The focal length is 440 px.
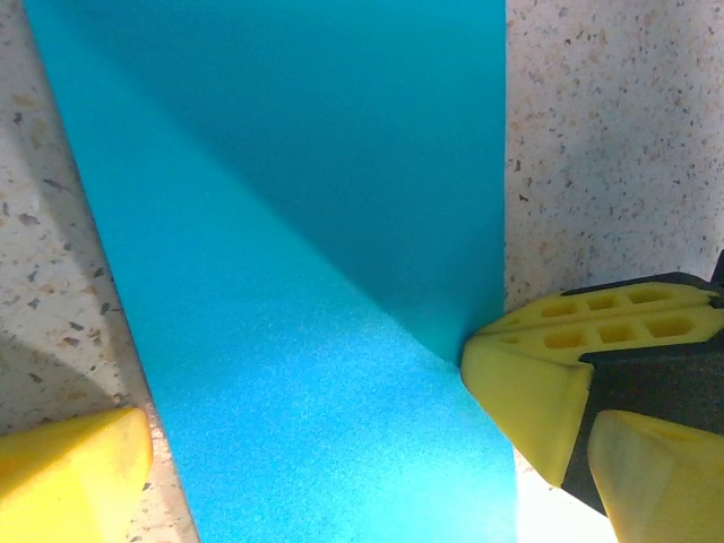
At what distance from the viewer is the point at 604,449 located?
88mm

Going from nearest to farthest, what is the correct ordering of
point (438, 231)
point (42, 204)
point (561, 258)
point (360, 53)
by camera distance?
point (42, 204) < point (360, 53) < point (438, 231) < point (561, 258)

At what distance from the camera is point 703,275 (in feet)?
0.652

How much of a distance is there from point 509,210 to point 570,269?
1.50 inches

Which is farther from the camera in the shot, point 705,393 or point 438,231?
point 438,231

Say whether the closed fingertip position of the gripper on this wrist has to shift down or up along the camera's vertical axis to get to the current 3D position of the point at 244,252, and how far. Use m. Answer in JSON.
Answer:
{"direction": "up", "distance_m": 0.038}

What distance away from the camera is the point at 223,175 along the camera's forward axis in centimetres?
9.2

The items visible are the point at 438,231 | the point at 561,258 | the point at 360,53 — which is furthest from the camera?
the point at 561,258

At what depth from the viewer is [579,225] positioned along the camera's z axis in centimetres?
15.0

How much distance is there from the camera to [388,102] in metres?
0.106

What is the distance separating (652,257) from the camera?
17.6 centimetres

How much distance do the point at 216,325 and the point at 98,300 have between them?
23 millimetres

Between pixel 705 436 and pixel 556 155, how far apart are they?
0.090m

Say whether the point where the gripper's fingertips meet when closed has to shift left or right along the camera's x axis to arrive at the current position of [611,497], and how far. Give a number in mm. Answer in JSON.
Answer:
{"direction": "right", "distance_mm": 48}

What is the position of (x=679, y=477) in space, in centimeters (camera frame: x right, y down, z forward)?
(4.9, 3.2, 6.8)

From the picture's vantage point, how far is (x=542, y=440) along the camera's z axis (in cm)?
10.9

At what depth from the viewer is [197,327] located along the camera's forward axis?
95 mm

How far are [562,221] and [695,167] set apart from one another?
81 mm

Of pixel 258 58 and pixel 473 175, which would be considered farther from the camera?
pixel 473 175

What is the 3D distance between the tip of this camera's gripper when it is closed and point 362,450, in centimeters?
3.4

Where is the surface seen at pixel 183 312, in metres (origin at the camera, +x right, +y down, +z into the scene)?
(-0.038, 0.009, 0.093)

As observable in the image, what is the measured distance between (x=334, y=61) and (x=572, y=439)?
0.104 metres

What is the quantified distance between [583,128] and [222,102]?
0.373 feet

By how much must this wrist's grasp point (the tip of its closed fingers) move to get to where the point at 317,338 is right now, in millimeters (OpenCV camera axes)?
(-12, -17, 16)

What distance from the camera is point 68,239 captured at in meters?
0.081

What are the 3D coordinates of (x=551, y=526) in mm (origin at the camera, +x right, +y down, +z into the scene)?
(77, 104, 178)

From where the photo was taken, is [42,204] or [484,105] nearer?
[42,204]
